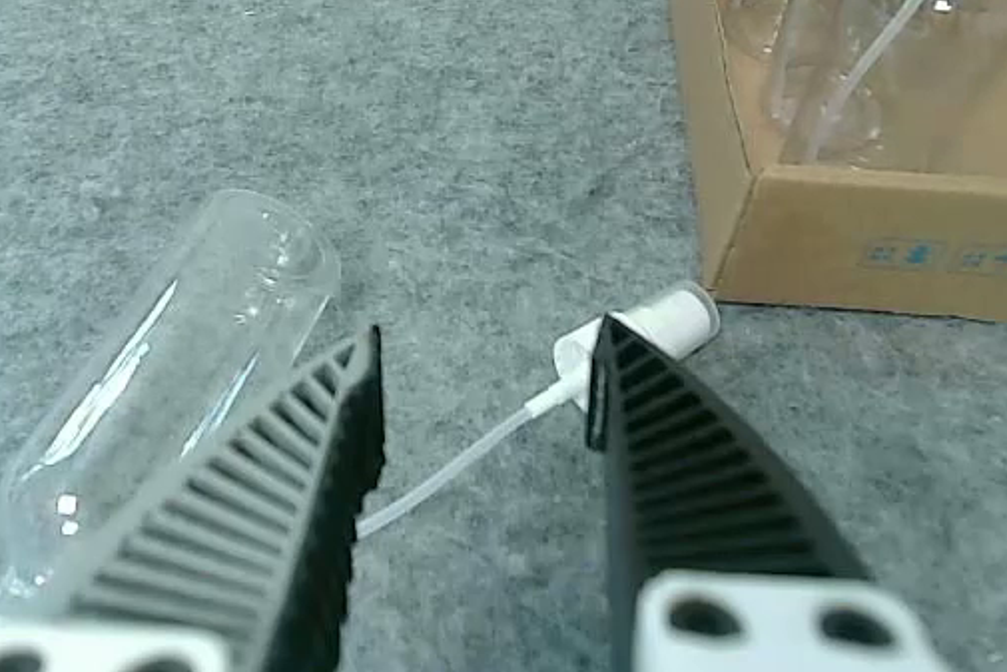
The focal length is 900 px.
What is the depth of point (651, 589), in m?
0.079
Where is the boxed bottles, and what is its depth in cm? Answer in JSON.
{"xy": [904, 0], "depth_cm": 21.7}
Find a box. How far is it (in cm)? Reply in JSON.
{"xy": [884, 248], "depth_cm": 23.4}
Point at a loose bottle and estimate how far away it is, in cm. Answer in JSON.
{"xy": [176, 361], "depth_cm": 22.7}
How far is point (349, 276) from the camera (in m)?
0.272
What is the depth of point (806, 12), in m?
0.279
